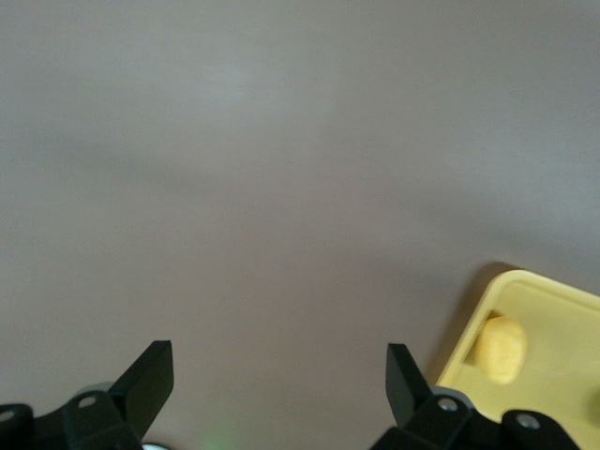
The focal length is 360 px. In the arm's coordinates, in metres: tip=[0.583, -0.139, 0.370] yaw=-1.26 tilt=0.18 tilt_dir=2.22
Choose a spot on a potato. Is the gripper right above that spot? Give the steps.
Potato: at (497, 349)
Where the gripper would land: (338, 236)
Error right in the picture ≈ 0.213 m
Error up in the picture ≈ -0.148 m
Picture right, in the arm's axes = (cos(yaw), sin(yaw)) = (cos(-1.26), sin(-1.26)) = (0.306, -0.952)
Picture up, in the arm's axes = (-sin(yaw), cos(yaw)) = (0.952, 0.306)
Move = error right * picture right + error up * picture up = 0.213 * (0.306, -0.952) + (-0.148) * (0.952, 0.306) = (-0.076, -0.248) m
Goal = tip + move = (0.583, -0.139) + (-0.076, -0.248) = (0.507, -0.387) m
Distance to move = sqrt((-0.076)^2 + (-0.248)^2) = 0.259 m
Lined up (within 0.02 m)? 0.259 >= 0.02, so no
